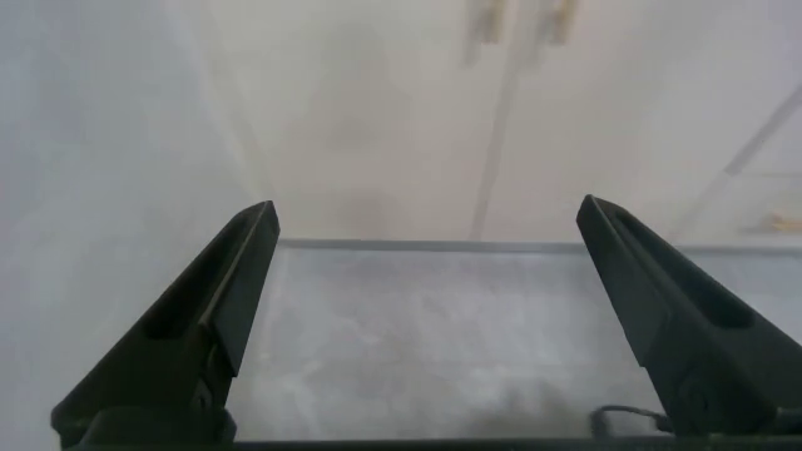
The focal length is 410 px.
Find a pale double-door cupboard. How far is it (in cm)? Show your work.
Position in the image: (376, 113)
Edges: (231, 122), (772, 122)
Apparent span = 772 - 231 = 541 px
Real span ≈ 80.0 cm
Depth = focal length · real span / apparent span = 410 · 80.0 / 541 = 60.6 cm
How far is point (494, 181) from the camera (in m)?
0.690
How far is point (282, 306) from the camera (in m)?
0.869
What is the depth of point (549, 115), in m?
0.578
